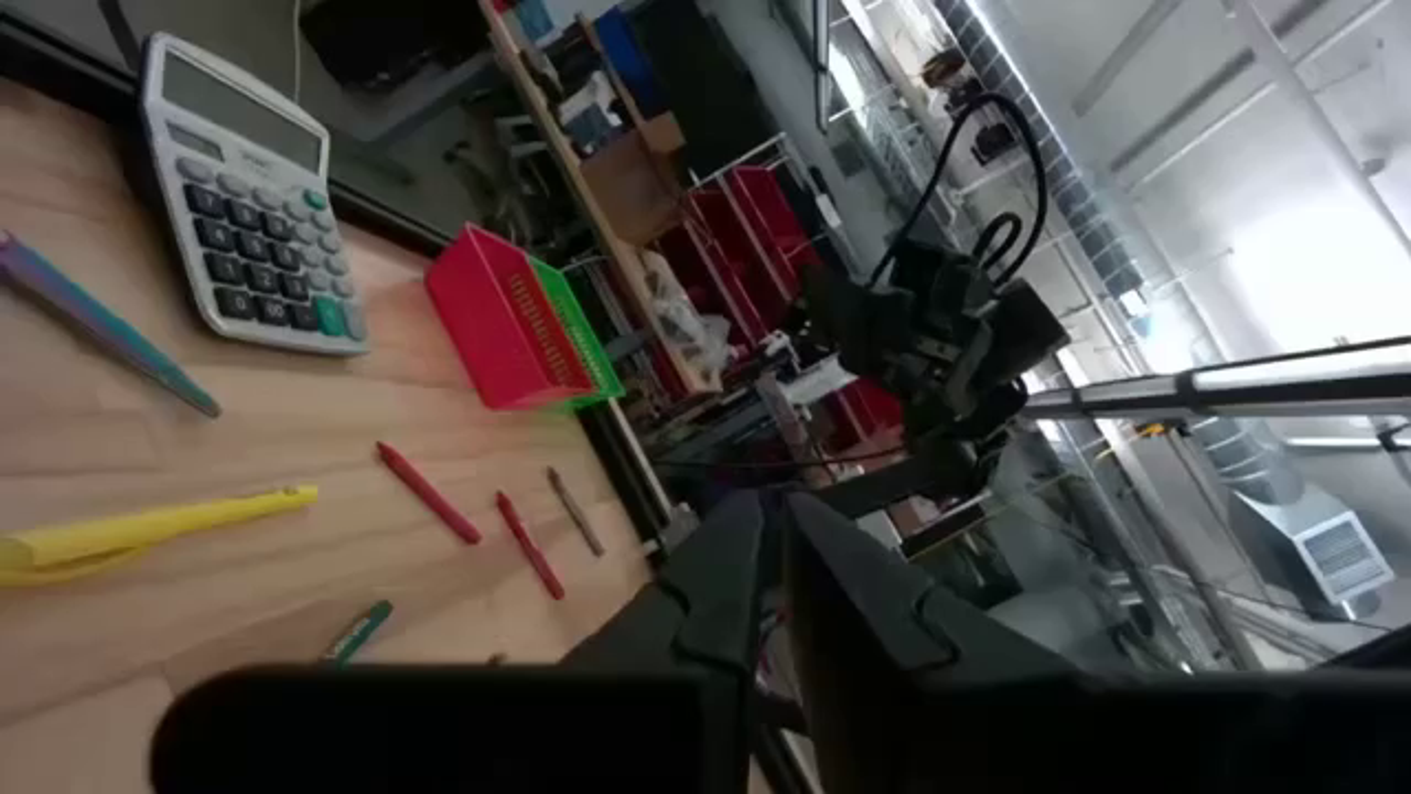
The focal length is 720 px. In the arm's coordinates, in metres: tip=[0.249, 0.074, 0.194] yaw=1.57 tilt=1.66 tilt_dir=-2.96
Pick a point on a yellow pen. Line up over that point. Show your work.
Yellow pen: at (51, 548)
Spot straight below the gripper: below the picture
Gap right in the picture ≈ -0.065 m
Gap up in the picture ≈ 0.091 m
Picture right, in the arm's axes = (cos(yaw), sin(yaw)) = (cos(1.57), sin(1.57)) = (0.001, 1.000)
Picture up, in the arm's axes = (-sin(yaw), cos(yaw)) = (-1.000, 0.001)
Move = gap right × picture right + gap up × picture up = -0.065 × (0.001, 1.000) + 0.091 × (-1.000, 0.001) = (-0.091, -0.065) m
Goal = tip + move = (0.249, 0.074) + (-0.091, -0.065) = (0.158, 0.009) m
Distance to move = √((-0.091)² + (-0.065)²) = 0.112 m
Lined up before moving (within 0.02 m)? 0.112 ≥ 0.02, so no
